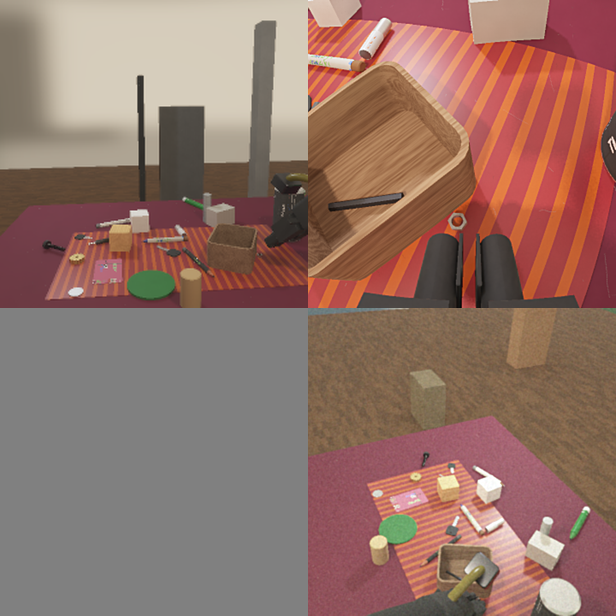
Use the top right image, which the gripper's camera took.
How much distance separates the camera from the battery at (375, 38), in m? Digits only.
0.225

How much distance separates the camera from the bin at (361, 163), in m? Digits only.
0.174

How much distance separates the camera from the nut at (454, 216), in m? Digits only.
0.151

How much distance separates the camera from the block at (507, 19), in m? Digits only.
0.199

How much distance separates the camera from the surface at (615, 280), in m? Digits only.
0.124

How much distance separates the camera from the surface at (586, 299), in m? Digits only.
0.122

